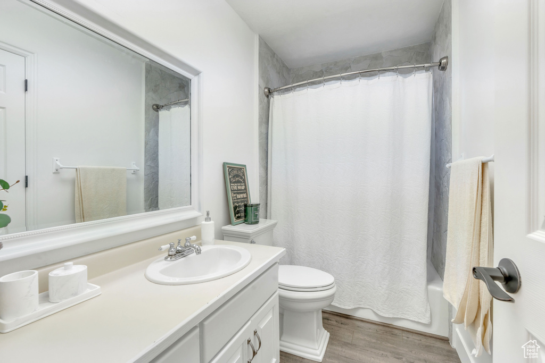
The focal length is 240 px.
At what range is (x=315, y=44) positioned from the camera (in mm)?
2283

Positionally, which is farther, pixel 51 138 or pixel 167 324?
pixel 51 138

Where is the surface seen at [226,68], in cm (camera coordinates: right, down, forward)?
(-32, -80, 173)

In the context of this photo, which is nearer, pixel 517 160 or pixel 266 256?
pixel 517 160

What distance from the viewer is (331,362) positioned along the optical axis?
1528 millimetres

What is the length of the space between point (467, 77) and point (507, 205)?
122 centimetres

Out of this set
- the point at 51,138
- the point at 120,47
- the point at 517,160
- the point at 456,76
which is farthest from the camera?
the point at 456,76

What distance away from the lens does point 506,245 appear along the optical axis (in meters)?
0.50

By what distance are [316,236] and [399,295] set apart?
29.3 inches

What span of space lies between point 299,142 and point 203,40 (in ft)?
3.52

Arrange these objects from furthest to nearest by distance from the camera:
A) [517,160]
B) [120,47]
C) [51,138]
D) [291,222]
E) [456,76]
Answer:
[291,222] > [456,76] > [120,47] > [51,138] > [517,160]

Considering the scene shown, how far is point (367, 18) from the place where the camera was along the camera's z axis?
75.5 inches

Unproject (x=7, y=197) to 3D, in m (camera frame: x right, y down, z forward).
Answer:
(-0.80, 0.05, 0.74)

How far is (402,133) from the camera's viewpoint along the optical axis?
1860 millimetres

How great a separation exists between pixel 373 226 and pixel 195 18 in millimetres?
1879

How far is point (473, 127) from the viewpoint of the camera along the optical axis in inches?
50.1

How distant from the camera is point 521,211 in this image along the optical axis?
454mm

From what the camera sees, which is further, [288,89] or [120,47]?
[288,89]

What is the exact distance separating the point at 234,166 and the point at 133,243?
0.89m

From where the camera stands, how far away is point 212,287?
2.74ft

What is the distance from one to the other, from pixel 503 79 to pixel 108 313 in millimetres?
1122

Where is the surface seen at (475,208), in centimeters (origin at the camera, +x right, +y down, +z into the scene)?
(88, 12, 106)

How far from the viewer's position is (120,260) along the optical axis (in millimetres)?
987
